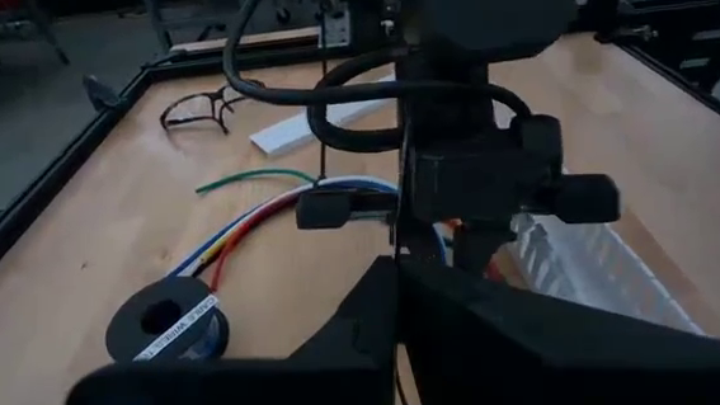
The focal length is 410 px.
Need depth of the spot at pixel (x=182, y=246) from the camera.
36.3 cm

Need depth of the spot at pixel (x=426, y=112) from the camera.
21.2 cm

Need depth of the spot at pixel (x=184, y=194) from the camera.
42.2 cm

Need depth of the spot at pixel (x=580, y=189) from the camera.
22.4 cm

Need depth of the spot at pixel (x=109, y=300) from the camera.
32.4 cm

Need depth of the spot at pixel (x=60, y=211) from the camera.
42.4 cm

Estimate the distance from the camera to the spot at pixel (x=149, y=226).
38.8 cm

